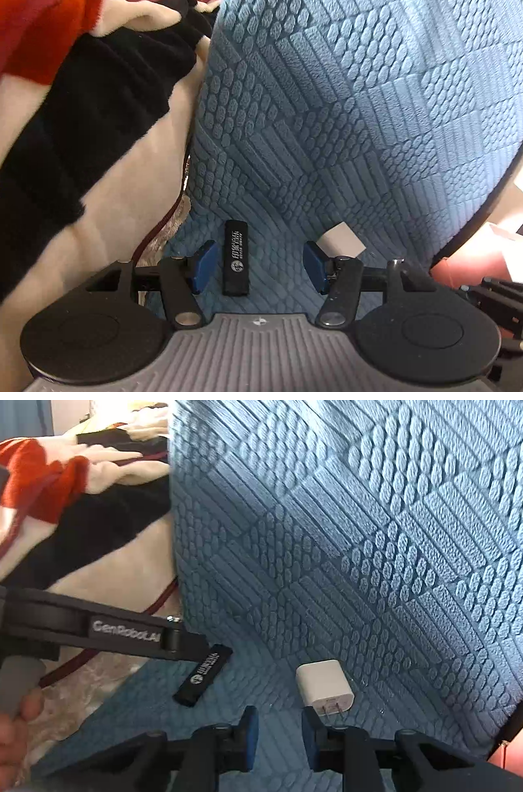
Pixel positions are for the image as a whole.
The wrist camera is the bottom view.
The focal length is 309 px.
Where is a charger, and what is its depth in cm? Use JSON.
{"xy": [326, 688], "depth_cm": 26.7}
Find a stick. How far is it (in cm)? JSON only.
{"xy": [204, 680], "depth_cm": 29.7}
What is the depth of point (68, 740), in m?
0.233
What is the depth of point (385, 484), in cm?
18.0
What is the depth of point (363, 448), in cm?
17.3
